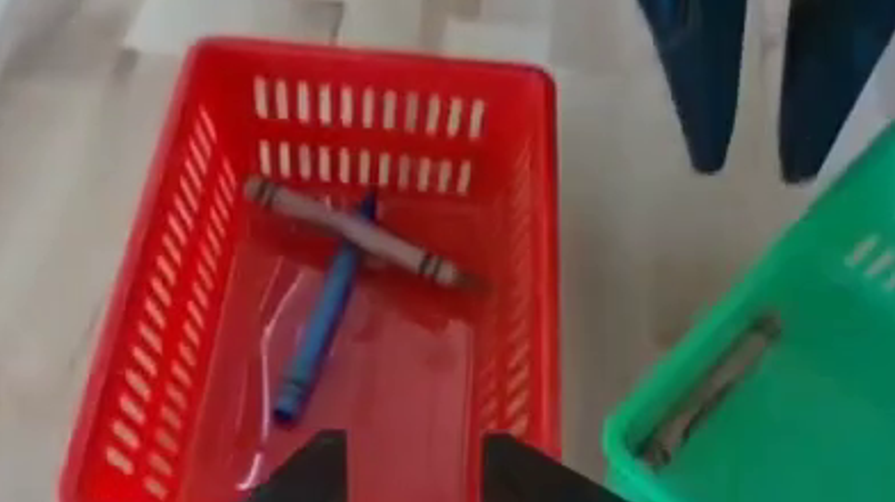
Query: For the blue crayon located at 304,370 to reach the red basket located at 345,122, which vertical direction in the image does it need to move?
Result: up
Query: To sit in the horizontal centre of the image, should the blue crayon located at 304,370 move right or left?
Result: right
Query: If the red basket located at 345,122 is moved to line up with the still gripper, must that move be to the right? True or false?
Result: True.
